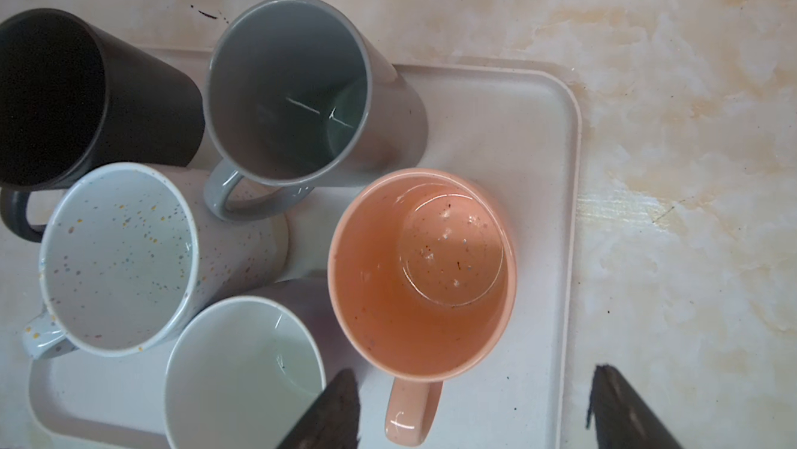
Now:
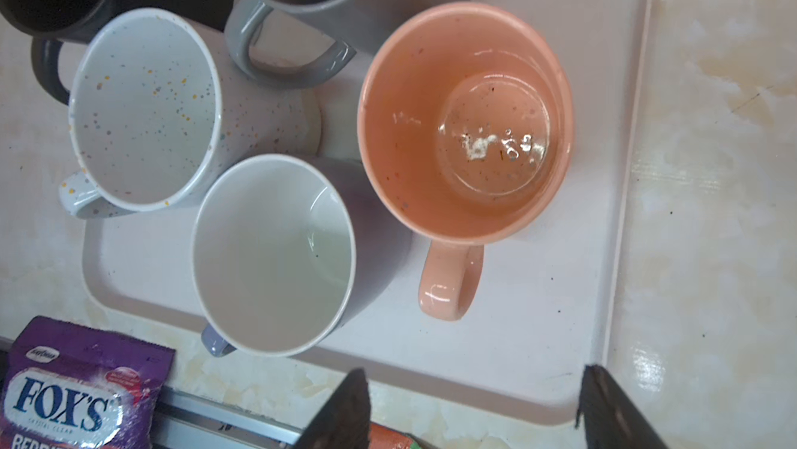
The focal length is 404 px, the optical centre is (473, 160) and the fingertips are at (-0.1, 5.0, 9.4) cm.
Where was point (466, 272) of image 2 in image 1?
[428, 400]
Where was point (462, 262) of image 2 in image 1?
[425, 392]
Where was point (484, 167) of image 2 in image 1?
[443, 277]
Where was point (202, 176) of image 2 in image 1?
[177, 320]
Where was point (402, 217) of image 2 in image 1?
[369, 357]
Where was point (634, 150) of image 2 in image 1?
[574, 257]
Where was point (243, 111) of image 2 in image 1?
[218, 254]
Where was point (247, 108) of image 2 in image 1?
[221, 249]
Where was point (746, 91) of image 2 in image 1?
[663, 204]
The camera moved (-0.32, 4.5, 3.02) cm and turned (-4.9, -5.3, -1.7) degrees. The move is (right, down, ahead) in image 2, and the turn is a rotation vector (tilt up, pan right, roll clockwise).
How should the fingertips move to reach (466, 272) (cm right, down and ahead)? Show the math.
In image 1: (428, 400)
Lens distortion: small, but non-square pixels can throw off triangulation
Depth by eye ≈ 17.1 cm
Right of the camera ≈ -0.3 cm
Down from the camera ≈ 4.4 cm
Offset = (right, down, depth) - fingertips = (-0.3, 4.4, 17.1) - (-0.1, 5.0, 9.4) = (-0.2, -0.6, 7.7) cm
If I closed now, would that point be between the fingertips? no
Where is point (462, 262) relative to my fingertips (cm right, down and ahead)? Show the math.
In image 1: (425, 392)
Lens distortion: small, but non-square pixels can throw off triangulation
Depth by eye ≈ 17.0 cm
Right of the camera ≈ -0.5 cm
Down from the camera ≈ 4.0 cm
Offset = (right, down, depth) - fingertips = (-0.5, 4.0, 17.0) - (-0.1, 5.0, 9.4) = (-0.4, -1.0, 7.6) cm
If I closed now, would that point be between the fingertips? no
